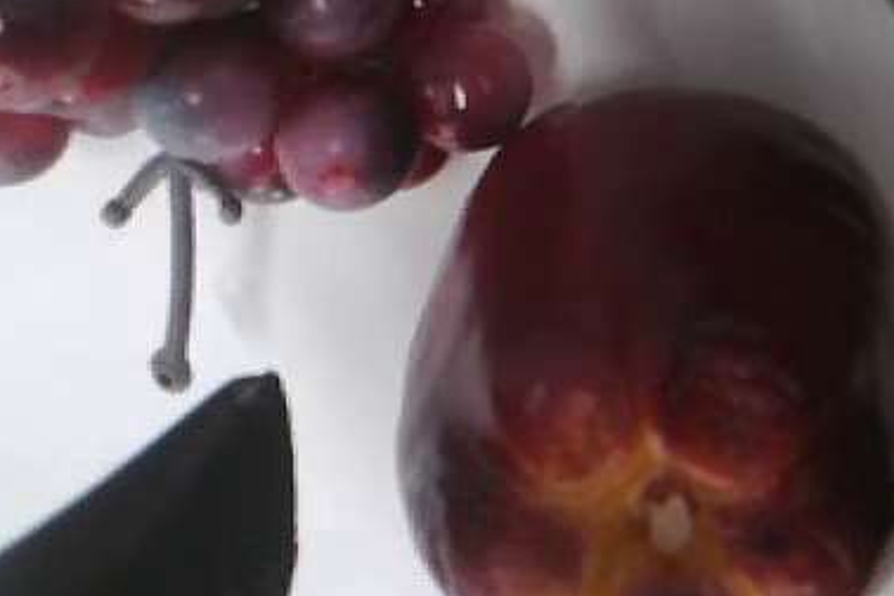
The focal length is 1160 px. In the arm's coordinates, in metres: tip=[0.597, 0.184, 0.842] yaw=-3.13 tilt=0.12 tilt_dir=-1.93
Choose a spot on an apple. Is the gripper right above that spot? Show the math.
Apple: at (665, 389)
Where the gripper would land: (610, 470)
Gap right in the image ≈ 0.004 m
Gap up in the image ≈ 0.014 m
Image right, in the arm's axes = (cos(yaw), sin(yaw)) = (cos(-3.13), sin(-3.13)) = (-1.000, -0.012)
Image up, in the arm's axes = (-sin(yaw), cos(yaw)) = (0.012, -1.000)
Move = gap right · image right + gap up · image up = 0.004 · (-1.000, -0.012) + 0.014 · (0.012, -1.000) = (-0.004, -0.014) m
Goal = tip + move = (0.597, 0.184) + (-0.004, -0.014) = (0.593, 0.170) m
Distance to move = √((-0.004)² + (-0.014)²) = 0.015 m
Lined up (within 0.02 m)? 0.015 < 0.02, so yes
